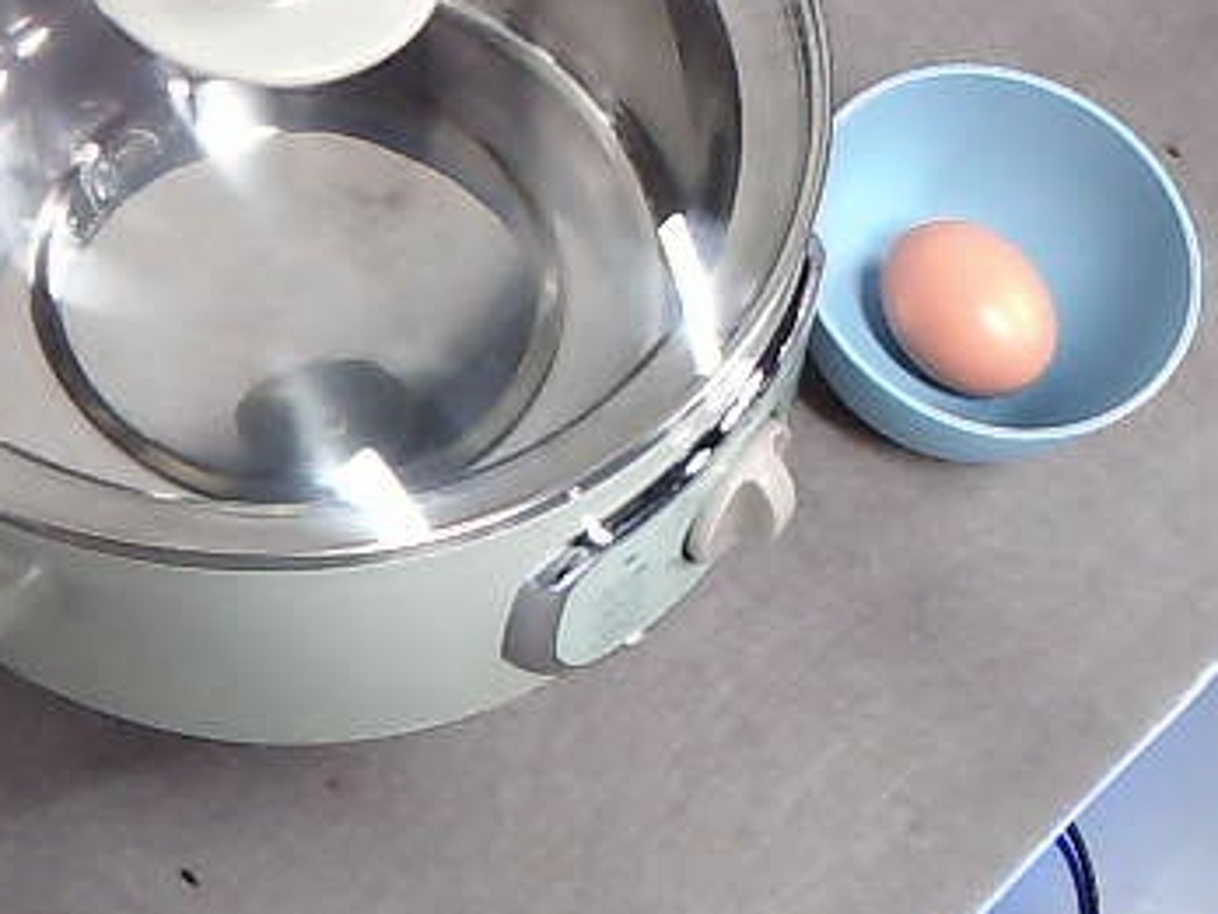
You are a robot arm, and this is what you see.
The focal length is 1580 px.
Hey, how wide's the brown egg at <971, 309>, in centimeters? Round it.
Best guess: 5 centimeters.
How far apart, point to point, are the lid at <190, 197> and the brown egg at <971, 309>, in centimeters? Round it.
approx 22 centimeters
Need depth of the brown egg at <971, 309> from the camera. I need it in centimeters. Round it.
About 46 centimeters from the camera.
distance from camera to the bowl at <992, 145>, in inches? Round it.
About 19 inches.
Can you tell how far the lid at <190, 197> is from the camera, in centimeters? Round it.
The camera is 43 centimeters from the lid at <190, 197>.
